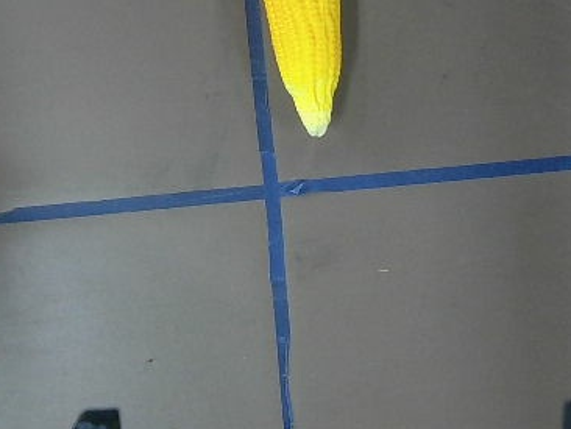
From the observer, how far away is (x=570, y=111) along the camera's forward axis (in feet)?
1.592

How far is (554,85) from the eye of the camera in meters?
0.482

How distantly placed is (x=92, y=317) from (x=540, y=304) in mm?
307

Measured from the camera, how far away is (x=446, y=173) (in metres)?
0.491

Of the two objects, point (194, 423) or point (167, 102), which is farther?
point (194, 423)

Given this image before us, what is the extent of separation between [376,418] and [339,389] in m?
0.034

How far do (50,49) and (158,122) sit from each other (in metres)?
0.086

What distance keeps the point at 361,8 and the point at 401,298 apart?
0.651 feet

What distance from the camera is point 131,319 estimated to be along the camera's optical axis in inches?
19.81

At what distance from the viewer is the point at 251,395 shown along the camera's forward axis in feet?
1.682

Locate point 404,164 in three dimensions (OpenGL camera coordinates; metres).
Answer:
(0.081, 0.034, -0.489)

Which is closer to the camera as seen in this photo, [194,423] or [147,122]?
[147,122]

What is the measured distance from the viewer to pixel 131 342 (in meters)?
0.506

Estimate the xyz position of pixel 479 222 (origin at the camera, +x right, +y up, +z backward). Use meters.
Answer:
(0.132, -0.005, -0.496)

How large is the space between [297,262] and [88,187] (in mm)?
150

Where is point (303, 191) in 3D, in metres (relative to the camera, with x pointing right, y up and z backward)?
(0.012, 0.016, -0.491)

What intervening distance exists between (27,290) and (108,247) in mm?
63

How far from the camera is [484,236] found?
497 millimetres

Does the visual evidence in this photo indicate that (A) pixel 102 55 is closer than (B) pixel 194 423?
Yes

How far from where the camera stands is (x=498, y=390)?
1.687 feet

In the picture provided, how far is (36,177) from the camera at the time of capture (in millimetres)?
487
